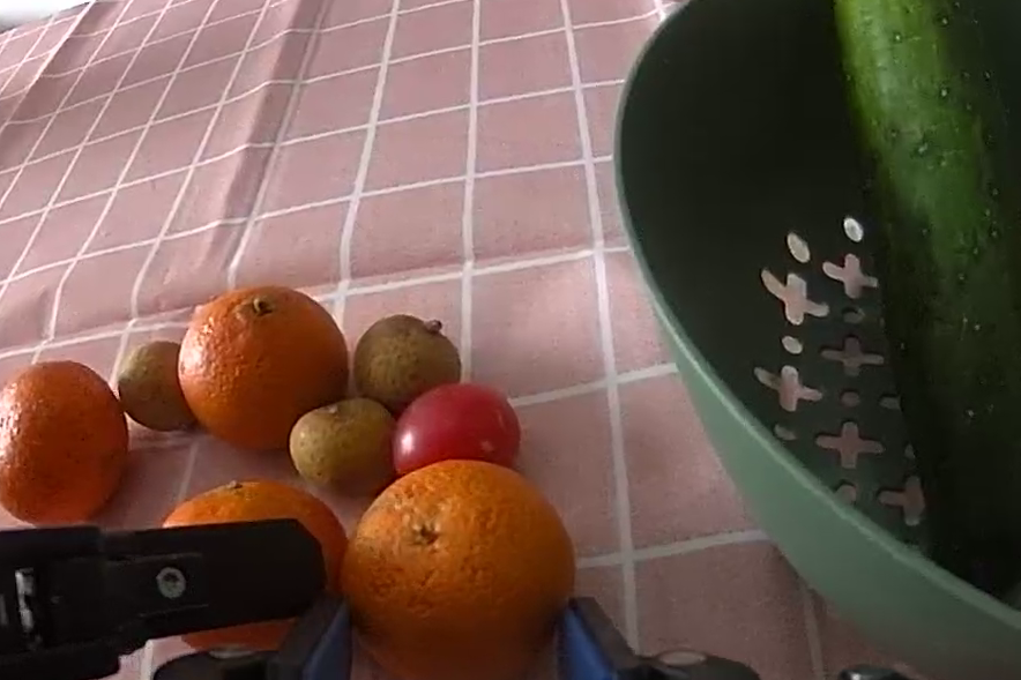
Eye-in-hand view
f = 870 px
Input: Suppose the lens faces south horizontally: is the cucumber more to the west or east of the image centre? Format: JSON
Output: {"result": "west"}
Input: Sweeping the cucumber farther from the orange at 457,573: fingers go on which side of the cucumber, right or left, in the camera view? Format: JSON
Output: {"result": "left"}
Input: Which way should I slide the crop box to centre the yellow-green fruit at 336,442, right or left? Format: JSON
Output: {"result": "left"}
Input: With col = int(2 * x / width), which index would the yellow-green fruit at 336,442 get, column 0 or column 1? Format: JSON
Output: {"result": "column 0"}
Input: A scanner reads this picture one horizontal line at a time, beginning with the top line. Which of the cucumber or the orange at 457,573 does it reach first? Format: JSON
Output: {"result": "the cucumber"}
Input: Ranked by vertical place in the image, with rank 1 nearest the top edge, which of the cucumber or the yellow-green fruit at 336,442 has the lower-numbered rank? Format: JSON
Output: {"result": "the cucumber"}
